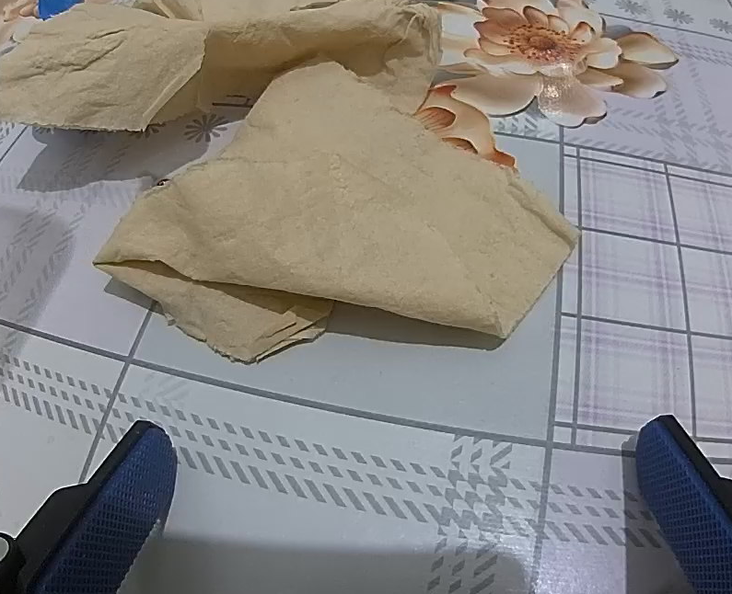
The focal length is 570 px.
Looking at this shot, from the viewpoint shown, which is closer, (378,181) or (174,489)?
(174,489)

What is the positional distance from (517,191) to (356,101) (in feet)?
0.176

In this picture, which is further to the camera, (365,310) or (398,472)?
(365,310)

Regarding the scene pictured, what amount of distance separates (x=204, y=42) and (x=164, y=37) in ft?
0.043

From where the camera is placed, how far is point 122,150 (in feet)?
0.572

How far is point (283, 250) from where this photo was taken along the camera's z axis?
120 millimetres

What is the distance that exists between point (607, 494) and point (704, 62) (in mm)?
185

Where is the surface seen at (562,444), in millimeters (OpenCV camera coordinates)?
(41, 32, 113)

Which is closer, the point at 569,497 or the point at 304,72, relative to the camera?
the point at 569,497

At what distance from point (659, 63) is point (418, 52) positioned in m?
0.101

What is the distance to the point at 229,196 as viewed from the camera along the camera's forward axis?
4.81 inches

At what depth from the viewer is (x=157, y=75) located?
0.143 meters

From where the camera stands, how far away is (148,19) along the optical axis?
6.04 inches

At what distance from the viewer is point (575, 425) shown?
4.51 inches

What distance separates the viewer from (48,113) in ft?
0.463

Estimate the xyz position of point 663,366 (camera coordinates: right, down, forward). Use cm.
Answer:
(7.0, 1.7, 12.0)

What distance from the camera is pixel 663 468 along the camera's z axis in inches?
3.65
